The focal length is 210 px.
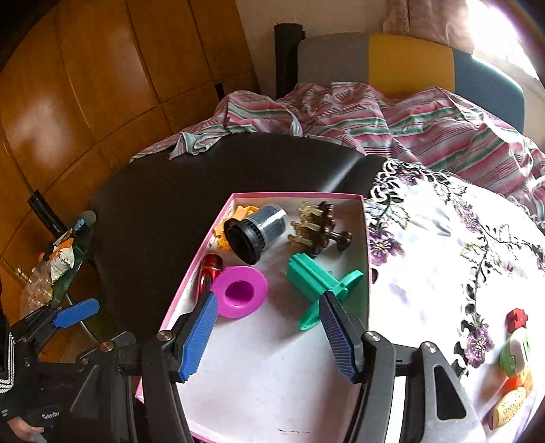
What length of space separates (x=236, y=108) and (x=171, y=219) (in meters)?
0.517

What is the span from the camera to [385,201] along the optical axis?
10.93 inches

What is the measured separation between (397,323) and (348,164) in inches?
12.24

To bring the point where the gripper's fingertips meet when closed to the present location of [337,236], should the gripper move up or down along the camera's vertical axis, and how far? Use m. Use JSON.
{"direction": "up", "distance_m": 0.038}

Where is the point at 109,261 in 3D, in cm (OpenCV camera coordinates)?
(-31.1, 4.7, 32.3)

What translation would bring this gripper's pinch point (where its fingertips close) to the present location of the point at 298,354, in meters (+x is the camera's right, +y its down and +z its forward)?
(0.027, 0.070, 0.039)

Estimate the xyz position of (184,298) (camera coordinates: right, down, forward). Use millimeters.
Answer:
(-92, 67, 213)

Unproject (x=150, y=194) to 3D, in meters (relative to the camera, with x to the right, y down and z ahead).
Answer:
(-0.296, -0.111, 0.459)

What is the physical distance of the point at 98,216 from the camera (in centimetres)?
47.9

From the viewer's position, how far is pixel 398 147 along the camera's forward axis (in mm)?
448

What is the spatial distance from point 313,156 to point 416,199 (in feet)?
0.744

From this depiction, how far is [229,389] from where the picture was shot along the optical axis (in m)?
0.155

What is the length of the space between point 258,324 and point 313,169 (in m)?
0.298

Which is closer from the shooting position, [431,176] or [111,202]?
[431,176]

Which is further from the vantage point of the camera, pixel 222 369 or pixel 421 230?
pixel 421 230

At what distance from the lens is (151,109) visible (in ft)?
2.562

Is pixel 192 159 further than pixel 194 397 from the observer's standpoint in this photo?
Yes

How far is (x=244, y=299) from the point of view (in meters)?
0.199

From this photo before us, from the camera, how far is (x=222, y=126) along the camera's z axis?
2.009 ft

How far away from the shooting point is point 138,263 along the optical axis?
0.301 metres

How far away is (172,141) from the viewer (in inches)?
28.23

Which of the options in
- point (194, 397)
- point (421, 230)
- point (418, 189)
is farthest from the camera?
point (418, 189)

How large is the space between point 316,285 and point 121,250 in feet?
1.206

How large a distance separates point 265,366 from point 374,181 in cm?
31.4

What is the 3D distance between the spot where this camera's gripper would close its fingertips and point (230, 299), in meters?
0.077

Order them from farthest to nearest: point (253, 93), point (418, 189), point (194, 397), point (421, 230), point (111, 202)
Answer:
point (253, 93) > point (111, 202) > point (418, 189) > point (421, 230) > point (194, 397)

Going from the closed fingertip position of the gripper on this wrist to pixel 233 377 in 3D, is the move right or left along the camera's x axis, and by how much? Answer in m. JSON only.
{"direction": "left", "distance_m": 0.034}
